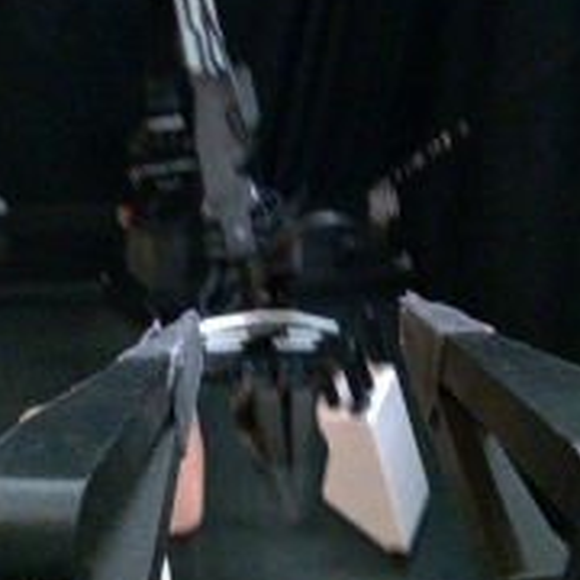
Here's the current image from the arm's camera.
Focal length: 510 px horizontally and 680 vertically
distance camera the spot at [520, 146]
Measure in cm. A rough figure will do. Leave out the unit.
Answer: 72
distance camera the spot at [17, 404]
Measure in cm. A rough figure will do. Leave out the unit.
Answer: 64
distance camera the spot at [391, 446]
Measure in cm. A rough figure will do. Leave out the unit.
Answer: 56
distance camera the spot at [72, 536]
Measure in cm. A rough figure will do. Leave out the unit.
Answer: 7
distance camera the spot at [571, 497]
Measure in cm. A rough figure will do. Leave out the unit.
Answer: 8
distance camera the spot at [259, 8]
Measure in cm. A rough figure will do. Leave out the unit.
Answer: 83
